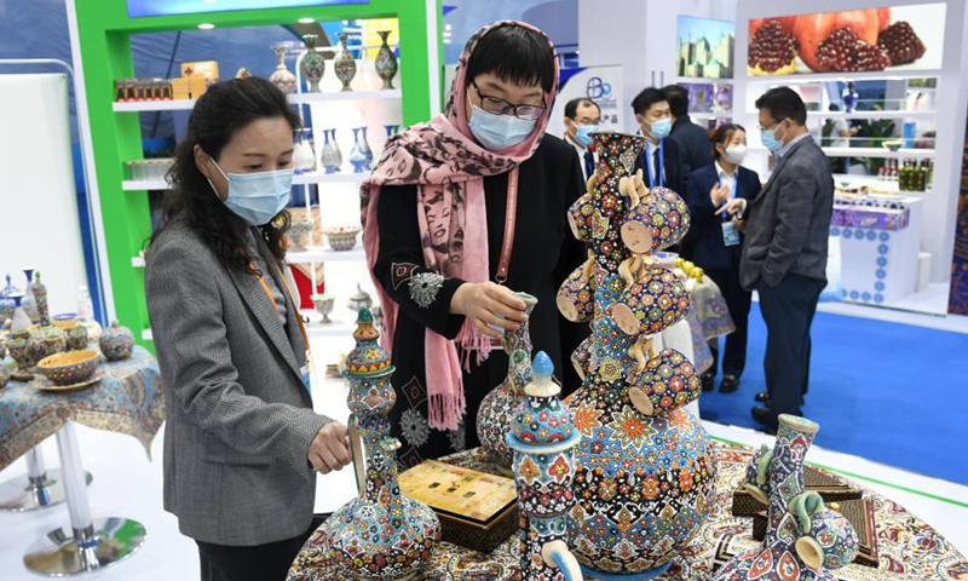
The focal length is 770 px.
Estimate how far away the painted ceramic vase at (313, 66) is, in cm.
476.2
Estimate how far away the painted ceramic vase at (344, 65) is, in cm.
476.6
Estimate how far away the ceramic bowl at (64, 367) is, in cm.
296.5
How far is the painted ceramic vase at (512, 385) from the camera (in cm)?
143.4
